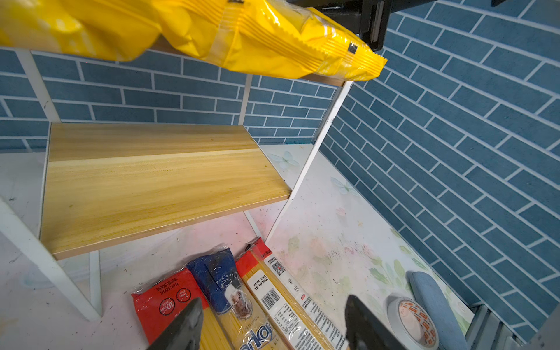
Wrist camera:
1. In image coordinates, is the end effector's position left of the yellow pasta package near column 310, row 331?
Yes
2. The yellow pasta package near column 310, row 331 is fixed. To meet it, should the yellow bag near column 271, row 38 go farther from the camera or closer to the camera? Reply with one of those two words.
Farther
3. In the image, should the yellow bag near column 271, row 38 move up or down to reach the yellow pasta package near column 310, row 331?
Down
